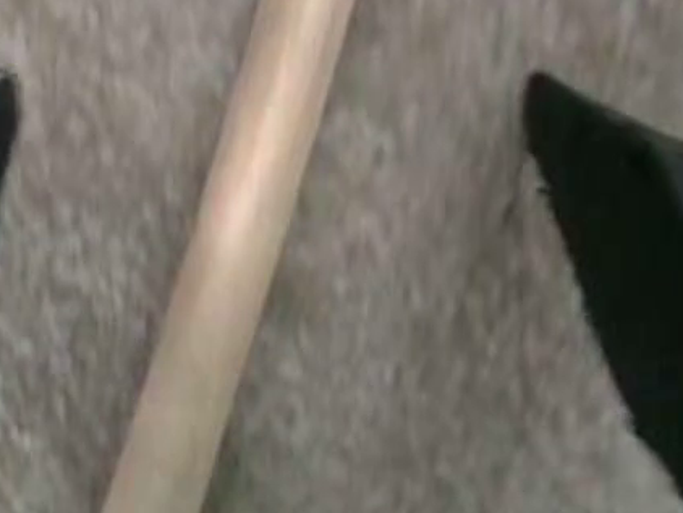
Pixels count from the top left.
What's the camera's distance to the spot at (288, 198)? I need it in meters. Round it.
It's 0.13 m away.
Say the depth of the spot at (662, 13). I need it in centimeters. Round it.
I'd estimate 14 cm.
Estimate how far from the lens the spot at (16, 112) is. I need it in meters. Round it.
Estimated at 0.12 m.
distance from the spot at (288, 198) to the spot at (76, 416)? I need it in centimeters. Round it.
I get 5 cm.
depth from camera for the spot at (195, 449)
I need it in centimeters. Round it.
The camera is 12 cm from the spot at (195, 449).
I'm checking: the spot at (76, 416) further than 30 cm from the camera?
No.
